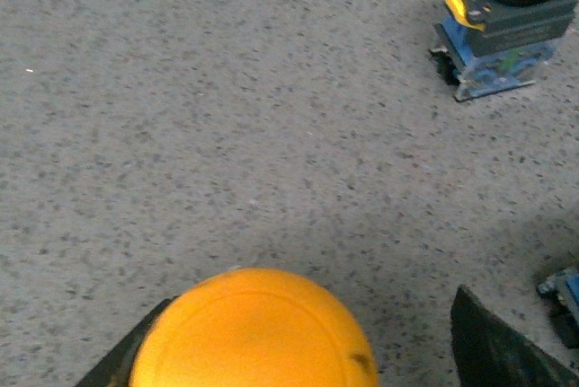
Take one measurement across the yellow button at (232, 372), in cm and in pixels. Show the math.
Real size ≈ 3.8 cm
Endpoints: (132, 372), (376, 372)
Size in pixels = 376 - 132 = 244 px
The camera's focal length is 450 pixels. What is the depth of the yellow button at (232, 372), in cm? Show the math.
Distance = focal length * real size / size in pixels = 450 * 3.8 / 244 = 7.0 cm
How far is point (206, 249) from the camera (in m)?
0.159
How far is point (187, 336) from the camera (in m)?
0.070
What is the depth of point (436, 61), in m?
0.190
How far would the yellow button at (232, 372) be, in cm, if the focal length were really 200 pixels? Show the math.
Distance = focal length * real size / size in pixels = 200 * 3.8 / 244 = 3.1 cm
